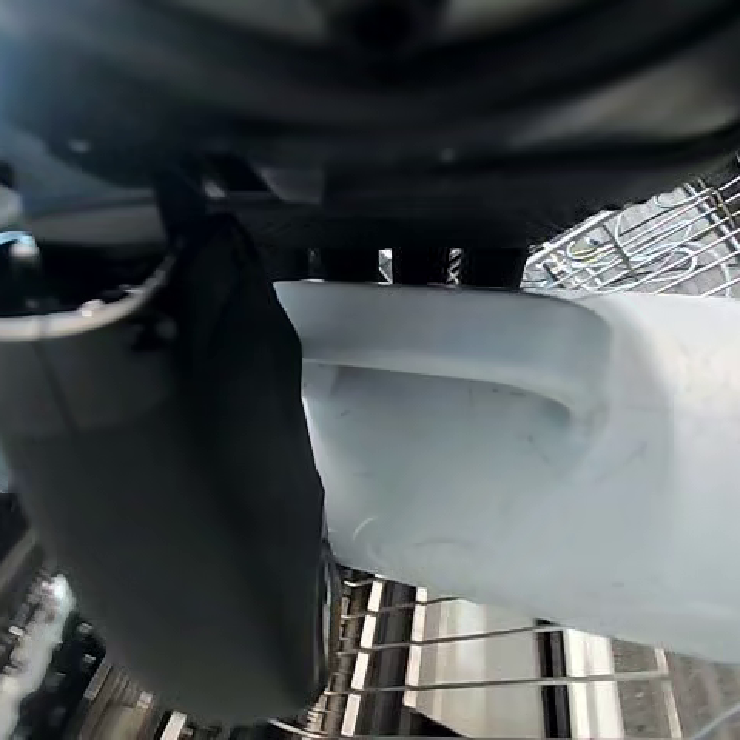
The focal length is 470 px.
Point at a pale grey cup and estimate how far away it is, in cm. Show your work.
Location: (561, 464)
Opposite edges: (552, 620), (563, 294)
Size in the image = √((563 − 552)² + (620 − 294)²) = 326 px
Real size ≈ 6.1 cm
Distance = focal length × real size / size in the image = 470 × 6.1 / 326 = 8.8 cm
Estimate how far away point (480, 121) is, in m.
0.048
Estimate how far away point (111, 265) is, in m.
0.051
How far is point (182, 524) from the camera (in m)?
0.057
